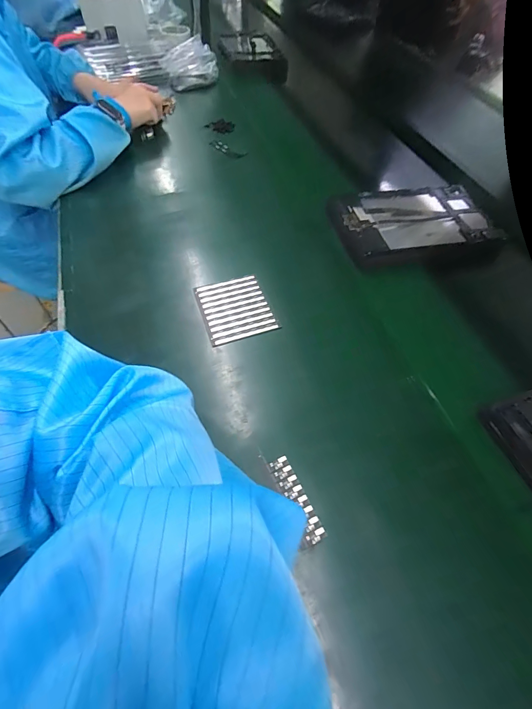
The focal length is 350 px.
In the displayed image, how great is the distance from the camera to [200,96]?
84.8 centimetres

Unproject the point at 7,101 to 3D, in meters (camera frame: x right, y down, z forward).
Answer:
(-0.361, -0.353, 0.483)

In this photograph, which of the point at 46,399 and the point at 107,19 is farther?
the point at 107,19

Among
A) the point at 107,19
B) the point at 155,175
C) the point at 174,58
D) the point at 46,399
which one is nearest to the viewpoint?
the point at 46,399

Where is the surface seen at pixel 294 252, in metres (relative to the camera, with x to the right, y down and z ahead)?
(0.045, -0.162, 0.547)

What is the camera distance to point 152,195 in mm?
577

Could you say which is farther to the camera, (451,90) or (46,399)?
(451,90)

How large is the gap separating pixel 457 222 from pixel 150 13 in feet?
3.857

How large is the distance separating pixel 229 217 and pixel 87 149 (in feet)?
0.896

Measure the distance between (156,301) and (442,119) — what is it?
125.2 centimetres

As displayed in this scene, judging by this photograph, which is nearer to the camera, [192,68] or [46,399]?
[46,399]

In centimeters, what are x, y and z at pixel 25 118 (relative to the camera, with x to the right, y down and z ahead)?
(-34.0, -33.4, 48.9)

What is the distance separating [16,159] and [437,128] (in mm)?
1272

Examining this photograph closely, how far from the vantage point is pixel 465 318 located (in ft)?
1.624

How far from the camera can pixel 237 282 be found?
469 mm

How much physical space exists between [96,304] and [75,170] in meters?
0.268

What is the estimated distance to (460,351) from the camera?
489mm

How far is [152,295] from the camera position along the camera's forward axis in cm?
45.0

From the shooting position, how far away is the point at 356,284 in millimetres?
493

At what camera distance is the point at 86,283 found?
46.8 cm

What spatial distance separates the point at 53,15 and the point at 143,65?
0.559 metres

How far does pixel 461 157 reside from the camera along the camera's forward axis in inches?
47.83

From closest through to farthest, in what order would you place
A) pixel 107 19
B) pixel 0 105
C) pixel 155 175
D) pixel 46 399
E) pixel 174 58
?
1. pixel 46 399
2. pixel 0 105
3. pixel 155 175
4. pixel 174 58
5. pixel 107 19
